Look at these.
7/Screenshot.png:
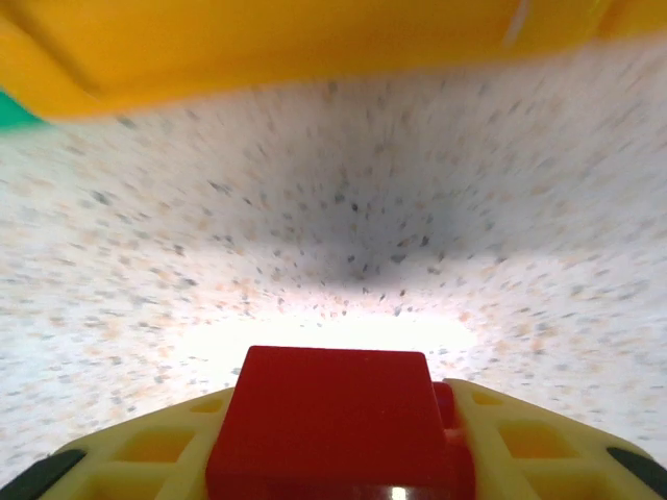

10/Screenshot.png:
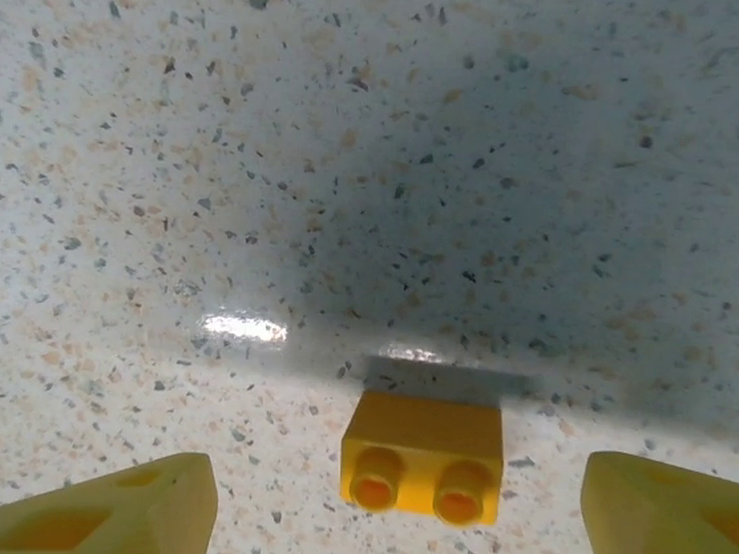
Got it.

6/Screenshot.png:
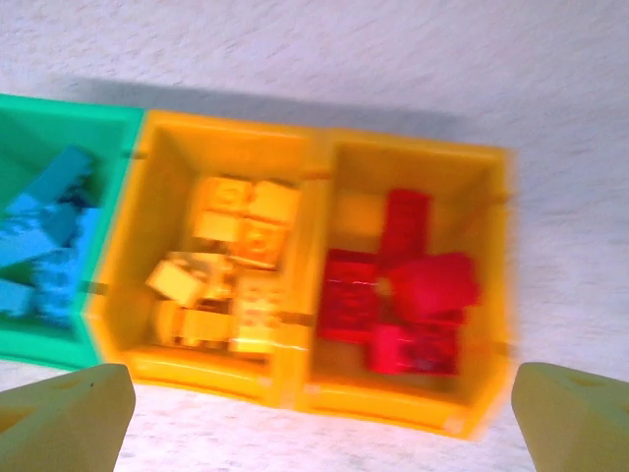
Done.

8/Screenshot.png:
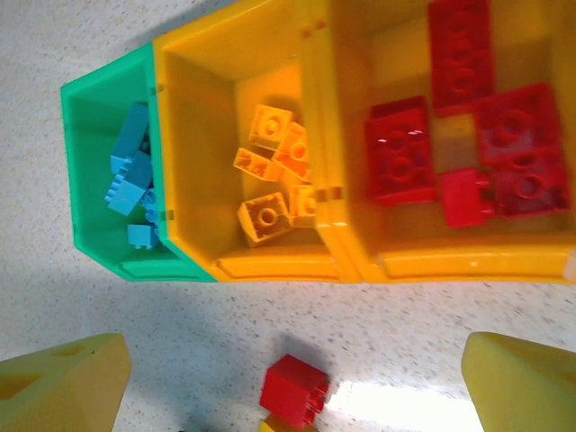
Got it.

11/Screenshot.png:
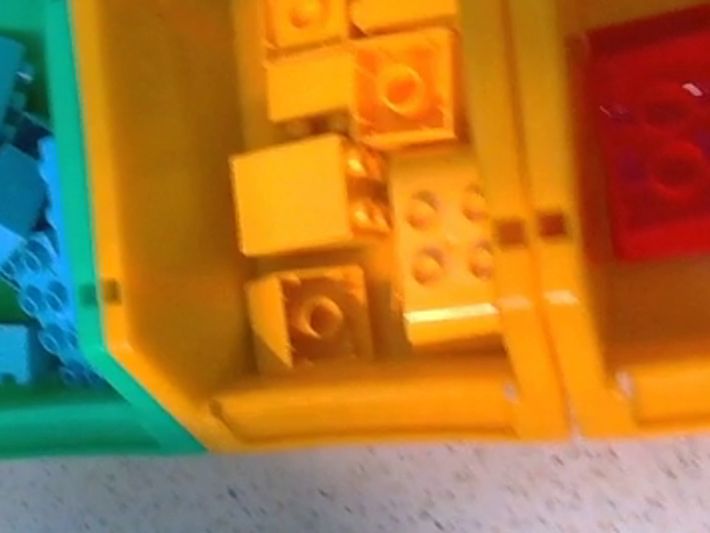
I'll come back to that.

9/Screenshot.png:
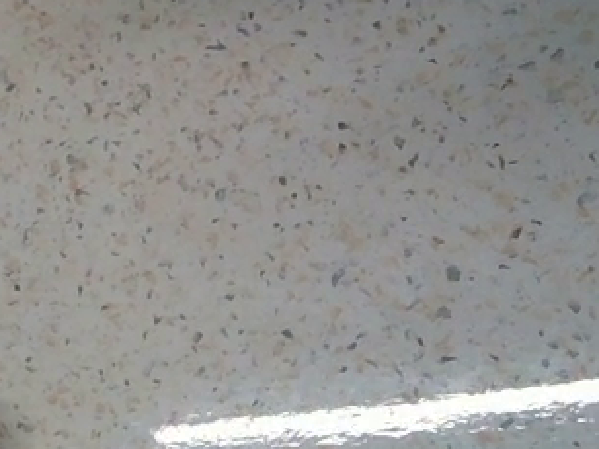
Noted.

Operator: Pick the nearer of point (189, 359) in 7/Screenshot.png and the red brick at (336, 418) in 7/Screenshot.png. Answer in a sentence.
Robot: Between point (189, 359) in 7/Screenshot.png and the red brick at (336, 418) in 7/Screenshot.png, the one more in the foreground is the red brick at (336, 418) in 7/Screenshot.png.
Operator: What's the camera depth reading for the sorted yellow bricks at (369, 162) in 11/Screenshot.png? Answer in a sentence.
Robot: The range from the camera to the sorted yellow bricks at (369, 162) in 11/Screenshot.png is 0.248 metres.
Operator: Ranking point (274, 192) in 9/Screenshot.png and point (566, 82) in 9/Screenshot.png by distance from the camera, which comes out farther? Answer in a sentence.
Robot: Comparing point (566, 82) in 9/Screenshot.png and point (274, 192) in 9/Screenshot.png, the more distant object is point (274, 192) in 9/Screenshot.png.
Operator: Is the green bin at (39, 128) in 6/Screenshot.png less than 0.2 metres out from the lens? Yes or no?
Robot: no
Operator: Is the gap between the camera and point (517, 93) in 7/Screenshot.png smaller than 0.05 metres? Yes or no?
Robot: no
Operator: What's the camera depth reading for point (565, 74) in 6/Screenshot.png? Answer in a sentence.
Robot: The distance from the camera to point (565, 74) in 6/Screenshot.png is 0.340 metres.
